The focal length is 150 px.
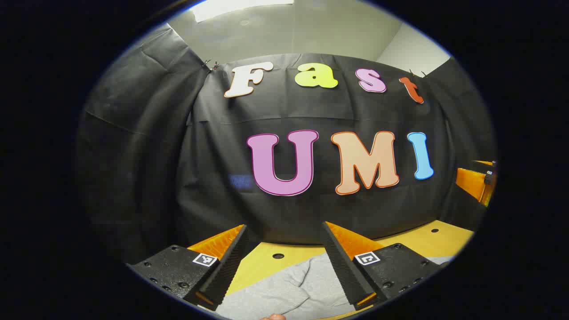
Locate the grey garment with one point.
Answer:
[284,293]

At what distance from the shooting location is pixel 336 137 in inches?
23.23

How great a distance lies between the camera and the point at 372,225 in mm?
531

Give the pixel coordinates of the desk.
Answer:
(266, 264)

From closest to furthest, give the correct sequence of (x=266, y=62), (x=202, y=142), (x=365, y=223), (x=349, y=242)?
(x=349, y=242), (x=365, y=223), (x=202, y=142), (x=266, y=62)

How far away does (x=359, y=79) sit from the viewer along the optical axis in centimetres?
64.8

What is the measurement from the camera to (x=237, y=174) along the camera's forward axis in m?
0.64

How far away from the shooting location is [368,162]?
56.4 centimetres

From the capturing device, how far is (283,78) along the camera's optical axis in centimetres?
70.6

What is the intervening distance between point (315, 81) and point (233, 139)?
22.95 inches

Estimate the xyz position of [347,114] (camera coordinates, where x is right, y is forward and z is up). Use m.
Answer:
(0.312, 0.614, 0.271)

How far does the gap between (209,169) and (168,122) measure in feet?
1.17

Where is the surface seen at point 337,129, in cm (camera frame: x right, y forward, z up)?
(24.3, 60.3, 17.1)

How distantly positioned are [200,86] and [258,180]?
84.0 centimetres

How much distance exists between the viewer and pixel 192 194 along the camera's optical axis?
610mm

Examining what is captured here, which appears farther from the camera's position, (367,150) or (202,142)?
(202,142)

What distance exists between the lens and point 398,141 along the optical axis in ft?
1.83

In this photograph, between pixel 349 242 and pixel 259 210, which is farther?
pixel 259 210

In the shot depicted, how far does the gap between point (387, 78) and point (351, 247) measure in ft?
3.74
